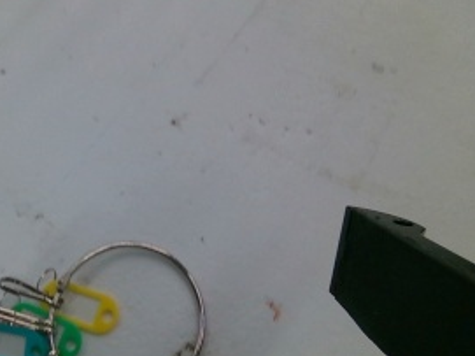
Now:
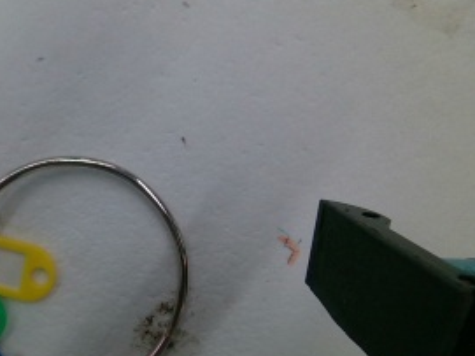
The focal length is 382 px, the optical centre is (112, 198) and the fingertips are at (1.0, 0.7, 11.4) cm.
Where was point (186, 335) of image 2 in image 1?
out of view
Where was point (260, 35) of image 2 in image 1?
[245, 187]
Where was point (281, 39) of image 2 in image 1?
[257, 189]
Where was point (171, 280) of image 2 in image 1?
[194, 327]
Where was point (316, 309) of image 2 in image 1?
[298, 355]
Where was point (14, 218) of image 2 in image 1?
[96, 279]
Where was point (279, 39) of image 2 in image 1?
[256, 189]
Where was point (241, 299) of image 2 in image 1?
[243, 344]
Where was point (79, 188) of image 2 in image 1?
[139, 264]
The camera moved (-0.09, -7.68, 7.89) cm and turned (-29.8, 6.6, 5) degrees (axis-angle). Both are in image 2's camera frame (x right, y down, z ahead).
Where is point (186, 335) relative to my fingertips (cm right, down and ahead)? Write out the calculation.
In image 1: out of view, so can't triangulate
Depth by eye ≈ 14.2 cm
Right of the camera = (x - centre x) × depth / focal length = (186 - 112) × 14.2 / 382 = 2.8 cm
Down from the camera = (y - centre y) × depth / focal length = (335 - 198) × 14.2 / 382 = 5.1 cm
Offset = (right, down, depth) - fingertips = (2.8, 5.1, 14.2) - (1.0, 0.7, 11.4) = (1.8, 4.4, 2.8) cm
Is that point where the fingertips would close? no
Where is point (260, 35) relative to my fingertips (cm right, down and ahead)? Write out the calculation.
In image 1: (245, 187)
Lens distortion: small
With the camera's turn undone = (245, 187) rotated by (29.8, -6.6, -5) degrees = (204, -43)
Parallax in y = -43 - 35 = -78 px
Pixels from centre = -43 - 198 = -241 px
Depth = (focal length × move down - pixels from centre × move ahead) / parallax = (382 × (-7.68) - (-241) × 7.89) / (-78) = (-2933.76 - (-1901.49)) / (-78) = -1032.27 / (-78) = 13.2 cm
Right of the camera = (x - centre x) × depth / focal length = (260 - 112) × 13.2 / 382 = 5.1 cm
Down from the camera = (y - centre y) × depth / focal length = (35 - 198) × 13.2 / 382 = -5.6 cm
Offset = (right, down, depth) - fingertips = (5.1, -5.6, 13.2) - (1.0, 0.7, 11.4) = (4.1, -6.3, 1.8) cm
Is that point where the fingertips would close? no
